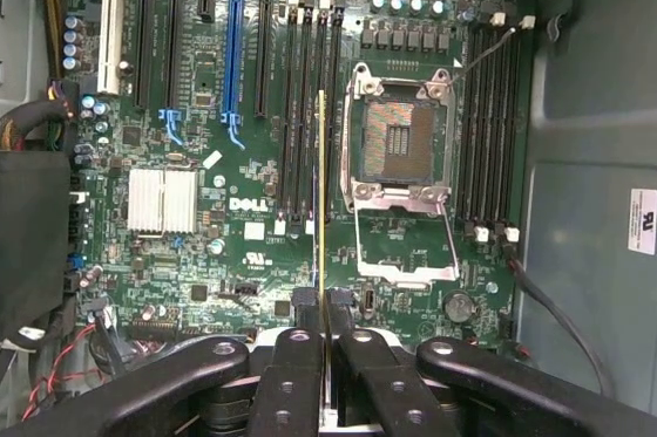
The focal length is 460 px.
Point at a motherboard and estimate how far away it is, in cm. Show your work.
Position in the image: (285, 131)
Edges: (81, 125), (524, 133)
Size in the image = √((524 - 81)² + (133 - 125)²) = 443 px
Actual size ≈ 30.7 cm
Distance = focal length · actual size / size in the image = 460 · 30.7 / 443 = 31.9 cm
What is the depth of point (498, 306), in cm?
32.7
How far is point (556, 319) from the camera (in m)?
0.26
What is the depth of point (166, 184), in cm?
31.2
